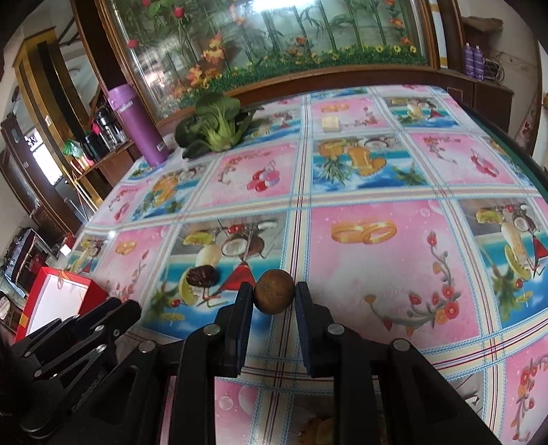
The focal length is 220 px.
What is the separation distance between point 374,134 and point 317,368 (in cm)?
30.4

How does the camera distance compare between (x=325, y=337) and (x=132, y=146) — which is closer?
(x=325, y=337)

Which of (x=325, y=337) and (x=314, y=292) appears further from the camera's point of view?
(x=314, y=292)

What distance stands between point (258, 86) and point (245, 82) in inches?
4.87

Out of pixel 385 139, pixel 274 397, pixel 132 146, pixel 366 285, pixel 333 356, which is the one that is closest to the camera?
pixel 333 356

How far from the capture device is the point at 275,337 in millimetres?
127

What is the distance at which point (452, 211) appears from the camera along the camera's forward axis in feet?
0.49

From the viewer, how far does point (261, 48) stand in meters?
0.94

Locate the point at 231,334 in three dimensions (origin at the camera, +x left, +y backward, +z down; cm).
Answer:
(1.5, -7.0, 4.0)

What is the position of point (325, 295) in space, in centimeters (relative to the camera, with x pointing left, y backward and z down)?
(-3.4, -13.8, 4.9)

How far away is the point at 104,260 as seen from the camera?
252mm

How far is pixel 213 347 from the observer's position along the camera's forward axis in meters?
0.07

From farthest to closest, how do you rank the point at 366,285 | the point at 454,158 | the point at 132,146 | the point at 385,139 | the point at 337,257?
the point at 132,146 → the point at 385,139 → the point at 454,158 → the point at 337,257 → the point at 366,285

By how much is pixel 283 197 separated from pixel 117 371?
20.2 centimetres

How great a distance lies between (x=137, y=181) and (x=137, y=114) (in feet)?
0.51

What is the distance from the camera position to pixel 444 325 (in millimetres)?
94

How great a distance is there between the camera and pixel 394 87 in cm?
36.0

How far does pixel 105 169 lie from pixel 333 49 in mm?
1754

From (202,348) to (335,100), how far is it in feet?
1.49

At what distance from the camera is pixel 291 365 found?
111mm

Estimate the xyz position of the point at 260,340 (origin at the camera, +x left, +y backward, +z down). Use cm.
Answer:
(0.9, -12.8, 7.7)

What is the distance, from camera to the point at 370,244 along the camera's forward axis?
15.5 cm

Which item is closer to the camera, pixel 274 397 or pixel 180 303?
pixel 274 397
